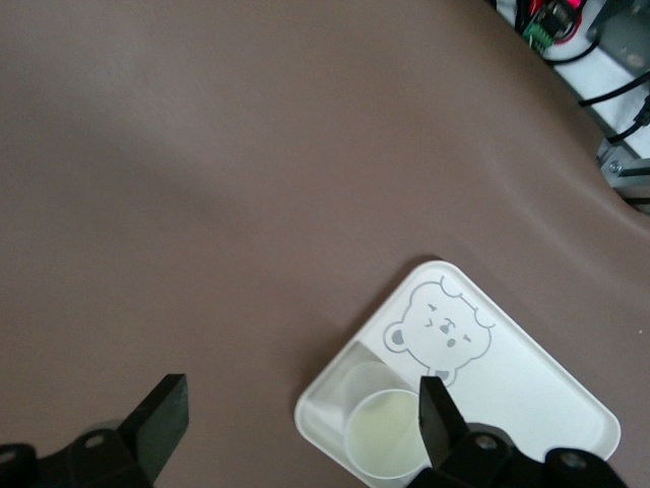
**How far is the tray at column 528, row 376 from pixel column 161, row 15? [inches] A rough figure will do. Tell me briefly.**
distance from the tray at column 528, row 376 to pixel column 161, row 15 is roughly 19 in

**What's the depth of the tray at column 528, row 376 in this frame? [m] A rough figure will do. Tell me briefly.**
Along the camera's viewing axis, the tray at column 528, row 376 is 0.41 m out.

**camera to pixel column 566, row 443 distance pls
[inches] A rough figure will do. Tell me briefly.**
Pixel column 566, row 443 is at a depth of 17 in.

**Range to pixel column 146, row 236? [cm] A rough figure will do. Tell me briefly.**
In this image, the depth of pixel column 146, row 236 is roughly 35 cm.

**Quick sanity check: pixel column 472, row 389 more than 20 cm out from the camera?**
yes

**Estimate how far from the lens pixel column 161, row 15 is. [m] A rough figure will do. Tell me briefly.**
Pixel column 161, row 15 appears at a camera distance of 0.33 m.

